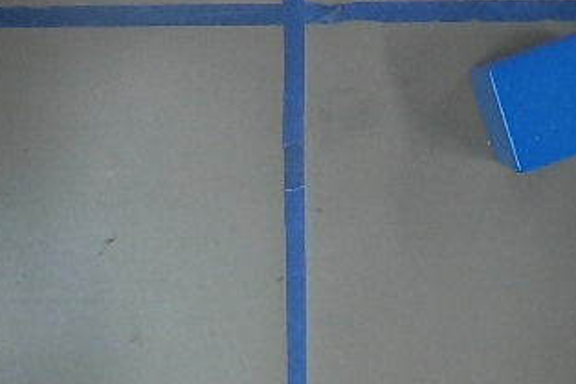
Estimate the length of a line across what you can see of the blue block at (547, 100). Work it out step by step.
Physical span ≈ 4.8 cm
Endpoints: (531, 51), (566, 157)
Apparent span = √((566 - 531)² + (157 - 51)²) = 112 px
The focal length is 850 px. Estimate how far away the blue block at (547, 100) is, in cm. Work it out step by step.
Depth = focal length × physical span / apparent span = 850 × 4.8 / 112 = 36.4 cm
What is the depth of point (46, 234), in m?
0.43
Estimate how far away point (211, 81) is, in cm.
41.3
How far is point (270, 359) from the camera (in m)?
0.44
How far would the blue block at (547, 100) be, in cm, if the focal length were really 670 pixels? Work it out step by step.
Depth = focal length × physical span / apparent span = 670 × 4.8 / 112 = 28.7 cm
